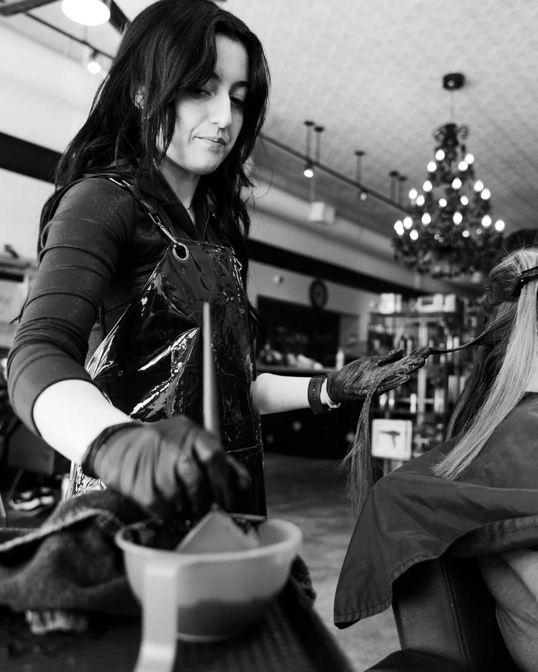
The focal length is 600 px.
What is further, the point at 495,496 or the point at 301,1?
the point at 301,1

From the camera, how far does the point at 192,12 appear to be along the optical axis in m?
0.98

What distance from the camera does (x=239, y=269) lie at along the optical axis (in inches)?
47.1

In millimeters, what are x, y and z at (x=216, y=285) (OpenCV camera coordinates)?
(-93, -91, 1071)

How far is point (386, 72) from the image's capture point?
4.99 meters

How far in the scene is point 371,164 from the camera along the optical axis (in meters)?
7.24

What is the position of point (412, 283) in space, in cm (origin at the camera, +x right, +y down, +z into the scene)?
(303, -112, 1269)

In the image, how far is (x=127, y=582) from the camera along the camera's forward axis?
518mm

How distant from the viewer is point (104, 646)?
0.48 meters

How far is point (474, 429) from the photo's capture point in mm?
1353

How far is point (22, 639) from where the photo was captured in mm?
495

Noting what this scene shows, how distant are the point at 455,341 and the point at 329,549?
7.50 feet

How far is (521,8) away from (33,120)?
381 cm

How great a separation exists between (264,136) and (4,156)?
8.28 feet

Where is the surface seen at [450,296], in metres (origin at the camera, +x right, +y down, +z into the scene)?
(1.57, -0.35, 5.17)

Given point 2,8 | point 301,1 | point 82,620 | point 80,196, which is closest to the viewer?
point 82,620

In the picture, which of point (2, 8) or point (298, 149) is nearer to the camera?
point (2, 8)

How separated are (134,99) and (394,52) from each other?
4.27m

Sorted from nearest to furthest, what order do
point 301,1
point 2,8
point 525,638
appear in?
point 525,638 → point 2,8 → point 301,1

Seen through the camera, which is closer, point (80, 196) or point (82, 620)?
point (82, 620)

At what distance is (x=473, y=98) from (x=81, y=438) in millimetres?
5640

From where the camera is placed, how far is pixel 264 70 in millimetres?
1102

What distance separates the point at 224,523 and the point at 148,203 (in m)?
0.65
